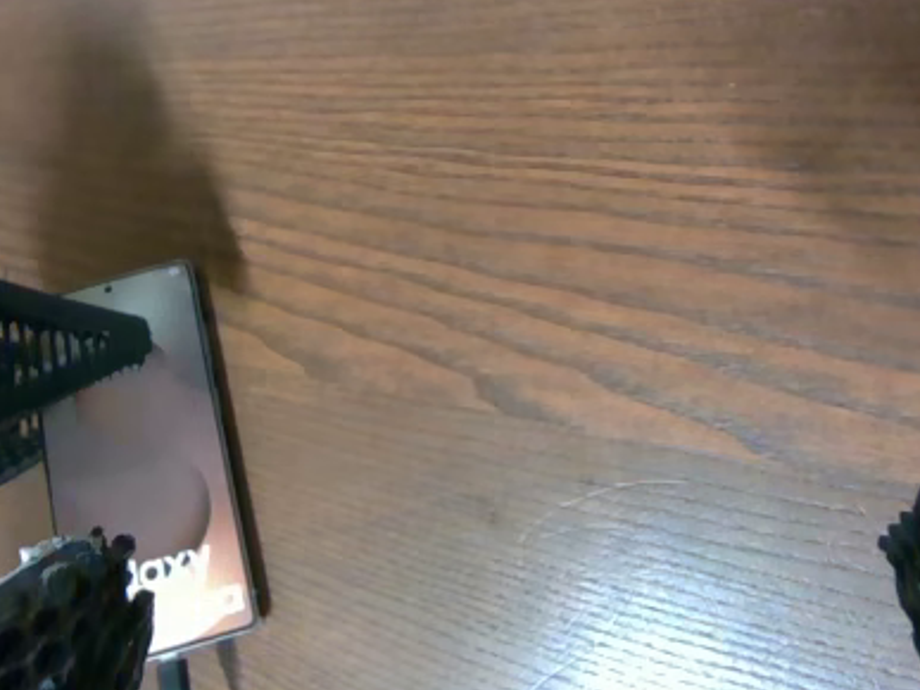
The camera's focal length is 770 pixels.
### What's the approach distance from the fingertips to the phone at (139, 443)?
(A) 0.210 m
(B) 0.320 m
(A) 0.210 m

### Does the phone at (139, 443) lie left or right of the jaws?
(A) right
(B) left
(B) left

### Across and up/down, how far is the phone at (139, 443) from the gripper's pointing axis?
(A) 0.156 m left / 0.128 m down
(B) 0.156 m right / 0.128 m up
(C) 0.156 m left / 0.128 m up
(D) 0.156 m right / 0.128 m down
(A) 0.156 m left / 0.128 m down

